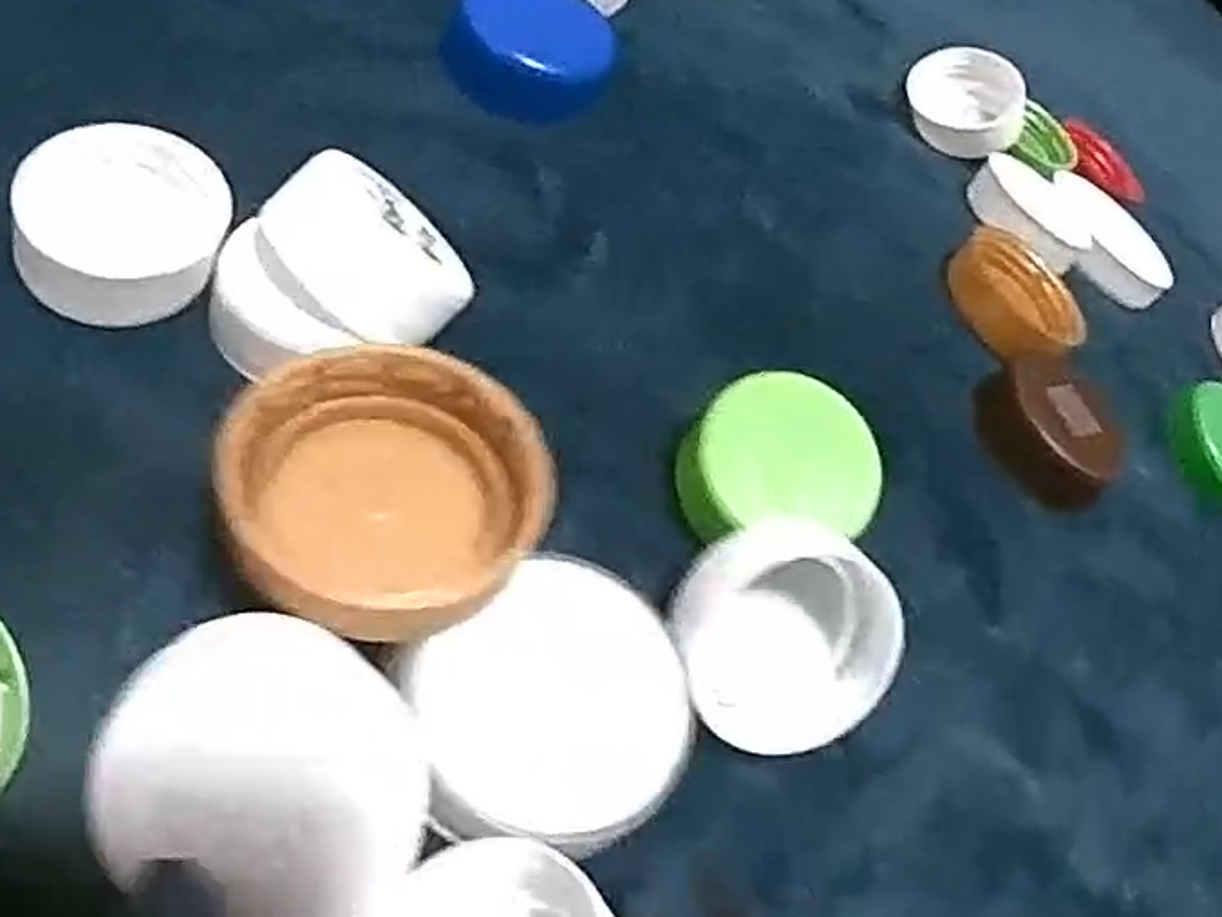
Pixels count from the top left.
Where is the green cap near x=774, y=444 relative to the large white cap near x=261, y=762 in the image, left or right?
(A) right
(B) left

(A) right

is the large white cap near x=261, y=762 less than 8 cm across
(A) No
(B) Yes

(B) Yes

To get the large white cap near x=261, y=762 to the green cap near x=774, y=444, which way does it have to go in the frame: down or up?
(A) down
(B) up

(B) up

